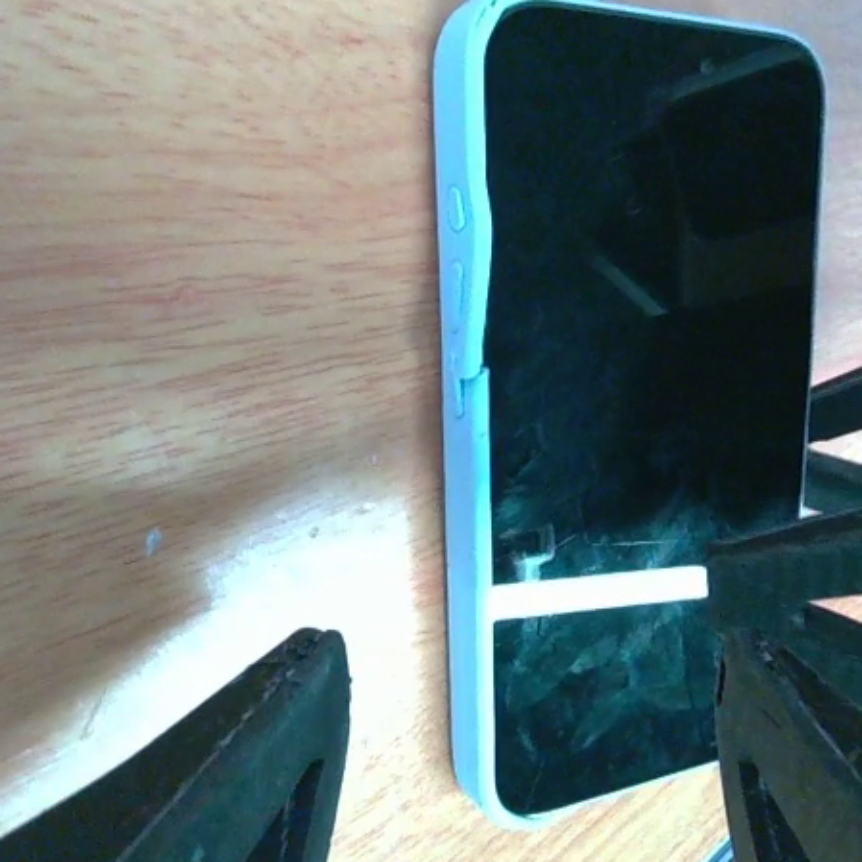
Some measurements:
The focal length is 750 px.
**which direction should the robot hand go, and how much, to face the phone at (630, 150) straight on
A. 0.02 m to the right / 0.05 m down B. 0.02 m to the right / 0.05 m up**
B. 0.02 m to the right / 0.05 m up

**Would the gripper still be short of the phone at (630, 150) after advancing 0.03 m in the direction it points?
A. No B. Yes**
B. Yes

